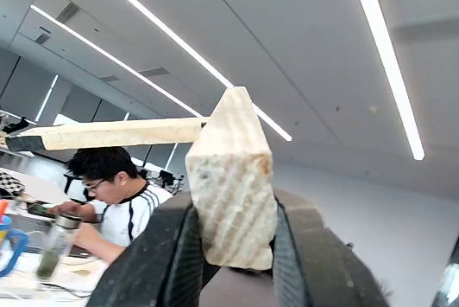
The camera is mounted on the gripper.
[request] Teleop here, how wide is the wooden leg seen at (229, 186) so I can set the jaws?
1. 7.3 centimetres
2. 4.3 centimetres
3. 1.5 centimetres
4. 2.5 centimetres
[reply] 4
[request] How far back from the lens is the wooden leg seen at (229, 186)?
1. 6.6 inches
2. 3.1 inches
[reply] 2
